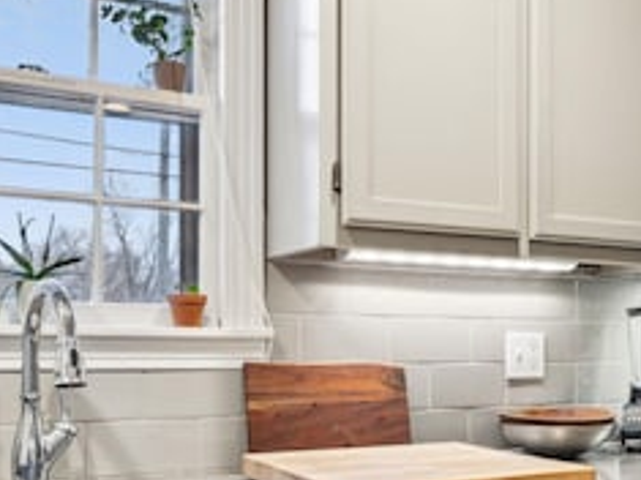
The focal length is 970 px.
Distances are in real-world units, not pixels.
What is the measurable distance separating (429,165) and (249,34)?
52cm

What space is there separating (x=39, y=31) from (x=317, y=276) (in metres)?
0.74

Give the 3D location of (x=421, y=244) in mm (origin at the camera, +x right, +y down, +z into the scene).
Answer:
(209, 9, 1985)

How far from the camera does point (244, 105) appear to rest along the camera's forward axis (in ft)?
7.20

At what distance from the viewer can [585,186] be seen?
2.15 meters

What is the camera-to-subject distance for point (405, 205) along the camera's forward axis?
1955mm

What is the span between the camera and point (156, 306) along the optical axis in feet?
6.94

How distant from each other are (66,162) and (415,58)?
29.2 inches

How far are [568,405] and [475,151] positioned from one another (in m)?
0.78

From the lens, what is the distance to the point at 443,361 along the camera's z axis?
228cm

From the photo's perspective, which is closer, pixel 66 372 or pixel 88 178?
pixel 66 372

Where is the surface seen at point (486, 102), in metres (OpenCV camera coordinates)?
(0.35, -0.29, 2.05)

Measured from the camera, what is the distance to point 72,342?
5.76ft

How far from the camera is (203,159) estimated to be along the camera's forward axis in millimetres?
2196

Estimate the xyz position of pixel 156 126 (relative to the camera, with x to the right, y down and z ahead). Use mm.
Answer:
(-339, -235, 2191)

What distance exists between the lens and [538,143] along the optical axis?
2094 mm

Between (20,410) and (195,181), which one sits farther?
(195,181)

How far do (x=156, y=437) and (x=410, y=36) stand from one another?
3.13ft

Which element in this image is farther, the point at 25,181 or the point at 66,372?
the point at 25,181

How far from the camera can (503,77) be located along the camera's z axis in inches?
81.7

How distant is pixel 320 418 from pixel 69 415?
0.50 meters
